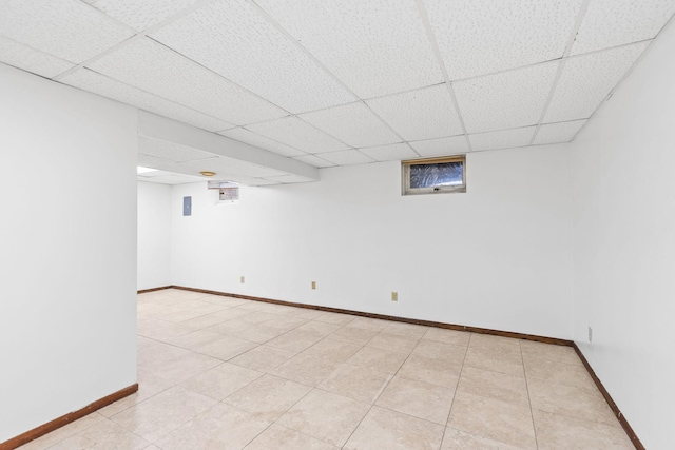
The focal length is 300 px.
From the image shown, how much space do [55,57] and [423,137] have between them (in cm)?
302

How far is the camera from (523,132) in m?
3.10

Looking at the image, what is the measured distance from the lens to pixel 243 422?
2.09 metres

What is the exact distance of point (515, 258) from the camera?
12.0ft

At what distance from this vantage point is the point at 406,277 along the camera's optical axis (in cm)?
427

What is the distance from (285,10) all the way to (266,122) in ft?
5.04

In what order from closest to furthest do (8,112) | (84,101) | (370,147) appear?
(8,112)
(84,101)
(370,147)

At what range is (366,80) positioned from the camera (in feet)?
6.66

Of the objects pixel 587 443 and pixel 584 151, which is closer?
pixel 587 443

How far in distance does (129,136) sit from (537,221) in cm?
428

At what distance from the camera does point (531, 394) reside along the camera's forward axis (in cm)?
243

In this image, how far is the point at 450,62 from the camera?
1805 millimetres

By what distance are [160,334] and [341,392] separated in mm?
2707

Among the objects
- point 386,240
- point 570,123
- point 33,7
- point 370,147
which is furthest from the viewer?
point 386,240

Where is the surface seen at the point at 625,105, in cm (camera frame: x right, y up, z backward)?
(192, 80, -198)

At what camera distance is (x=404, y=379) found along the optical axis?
2.68 meters

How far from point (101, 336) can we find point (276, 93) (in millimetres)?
2258

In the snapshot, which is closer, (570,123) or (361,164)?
(570,123)

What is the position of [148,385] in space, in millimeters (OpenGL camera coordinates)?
(-1643, -1391, -2578)

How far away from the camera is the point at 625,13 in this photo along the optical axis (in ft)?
4.51

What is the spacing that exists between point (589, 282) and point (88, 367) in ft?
13.9

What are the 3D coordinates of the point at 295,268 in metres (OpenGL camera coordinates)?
(-0.73, -0.75, -5.18)

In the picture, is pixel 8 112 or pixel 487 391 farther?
pixel 487 391
